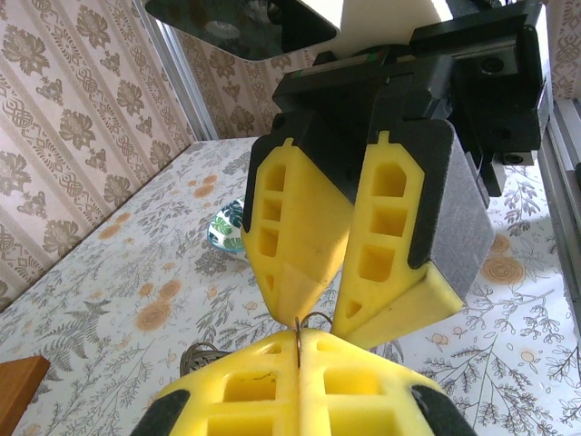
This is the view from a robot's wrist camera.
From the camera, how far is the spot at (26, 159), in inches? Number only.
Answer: 22.1
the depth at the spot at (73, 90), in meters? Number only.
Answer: 0.624
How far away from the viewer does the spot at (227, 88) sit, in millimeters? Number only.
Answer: 820
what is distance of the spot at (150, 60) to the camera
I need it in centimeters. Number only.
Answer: 76.9
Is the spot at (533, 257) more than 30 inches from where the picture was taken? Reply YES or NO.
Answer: NO.
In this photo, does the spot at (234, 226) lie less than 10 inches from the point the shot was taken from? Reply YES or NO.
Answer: NO.
